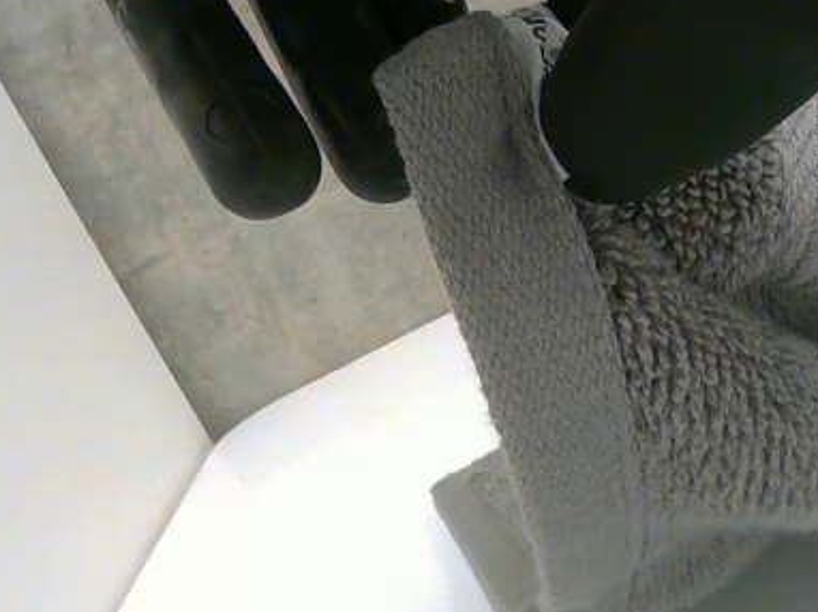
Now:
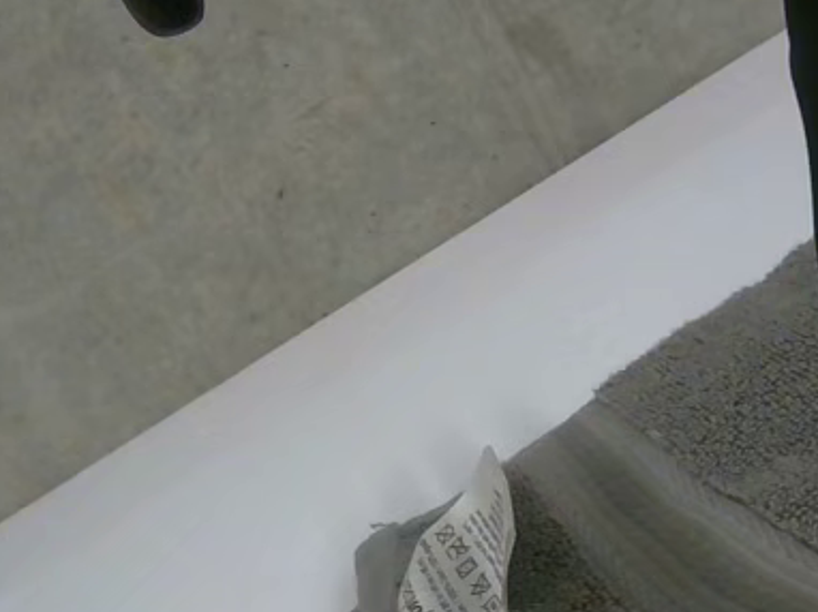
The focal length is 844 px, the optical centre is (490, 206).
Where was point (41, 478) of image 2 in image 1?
[326, 358]
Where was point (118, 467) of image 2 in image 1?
[401, 355]
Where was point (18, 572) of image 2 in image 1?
[318, 435]
